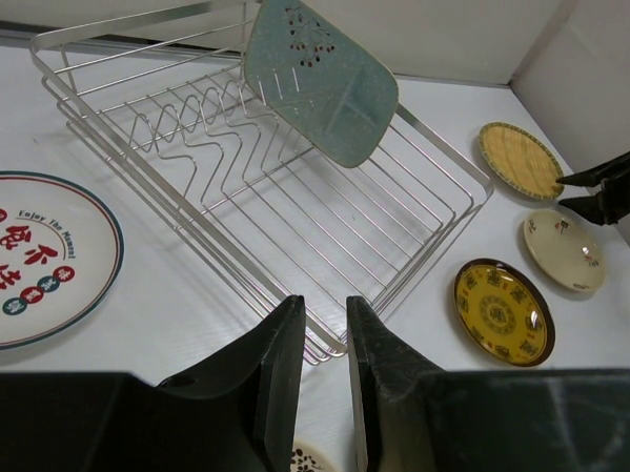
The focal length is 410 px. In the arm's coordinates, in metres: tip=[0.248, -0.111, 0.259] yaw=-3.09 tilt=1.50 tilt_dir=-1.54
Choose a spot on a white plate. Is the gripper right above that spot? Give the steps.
White plate: at (61, 244)
Going straight down, the gripper lands at: (232, 438)
Error right in the picture ≈ -0.181 m
Error up in the picture ≈ 0.156 m
Picture right, in the arm's axes = (cos(yaw), sin(yaw)) = (cos(-3.09), sin(-3.09)) = (-0.999, -0.052)
Picture up, in the arm's axes = (-sin(yaw), cos(yaw)) = (0.052, -0.999)
Move = error right × picture right + error up × picture up = -0.181 × (-0.999, -0.052) + 0.156 × (0.052, -0.999) = (0.189, -0.146) m
Goal = tip + move = (0.248, -0.111) + (0.189, -0.146) = (0.437, -0.257) m
Length of the move = √(0.189² + (-0.146)²) = 0.239 m
Lined up (within 0.02 m)? 0.239 ≥ 0.02, so no
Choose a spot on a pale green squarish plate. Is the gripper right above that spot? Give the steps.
Pale green squarish plate: at (342, 107)
Going straight down, the gripper lands at: (232, 438)
Error right in the picture ≈ 0.065 m
Error up in the picture ≈ 0.352 m
Picture right, in the arm's axes = (cos(yaw), sin(yaw)) = (cos(-3.09), sin(-3.09)) = (-0.999, -0.052)
Picture up, in the arm's axes = (-sin(yaw), cos(yaw)) = (0.052, -0.999)
Move = error right × picture right + error up × picture up = 0.065 × (-0.999, -0.052) + 0.352 × (0.052, -0.999) = (-0.047, -0.355) m
Goal = tip + move = (0.248, -0.111) + (-0.047, -0.355) = (0.201, -0.466) m
Length of the move = √((-0.047)² + (-0.355)²) = 0.358 m
Lined up (within 0.02 m)? 0.358 ≥ 0.02, so no
